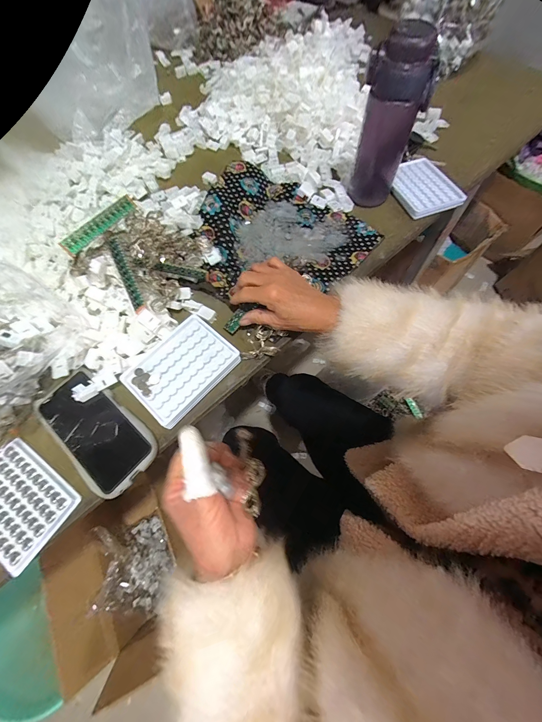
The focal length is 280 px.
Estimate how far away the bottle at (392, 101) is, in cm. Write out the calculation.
Edges: (414, 19), (368, 207)
True size: about 29.2 cm
Size in the image = sqrt((414 - 368)^2 + (207 - 19)^2) = 194 px
Distance from the camera = focal length * true size / size in the image = 280 * 29.2 / 194 = 42.1 cm
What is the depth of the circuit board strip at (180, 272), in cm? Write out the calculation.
Edges: (153, 268), (206, 277)
True size: about 8.0 cm
Size in the image = sqrt((206 - 153)^2 + (277 - 268)^2) = 54 px
Distance from the camera = focal length * true size / size in the image = 280 * 8.0 / 54 = 41.5 cm
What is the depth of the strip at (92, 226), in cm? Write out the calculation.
Edges: (65, 251), (132, 199)
True size: about 12.5 cm
Size in the image = sqrt((132 - 65)^2 + (251 - 199)^2) = 85 px
Distance from the camera = focal length * true size / size in the image = 280 * 12.5 / 85 = 41.2 cm
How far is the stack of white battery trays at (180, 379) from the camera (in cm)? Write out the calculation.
Edges: (142, 405), (217, 332)
True size: about 14.1 cm
Size in the image = sqrt((217 - 142)^2 + (405 - 332)^2) = 105 px
Distance from the camera = focal length * true size / size in the image = 280 * 14.1 / 105 = 37.6 cm
